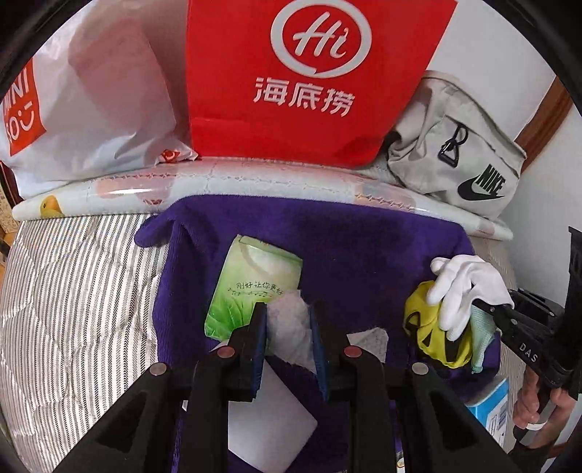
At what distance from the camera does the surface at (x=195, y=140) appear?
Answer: 21.0 cm
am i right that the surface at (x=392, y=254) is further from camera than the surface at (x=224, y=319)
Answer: Yes
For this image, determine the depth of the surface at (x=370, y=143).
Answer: 23.0 cm
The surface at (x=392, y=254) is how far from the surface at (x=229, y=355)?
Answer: 19.4 cm
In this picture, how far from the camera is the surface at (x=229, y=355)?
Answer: 7.4 cm
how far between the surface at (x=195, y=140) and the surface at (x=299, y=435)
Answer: 28.0 cm
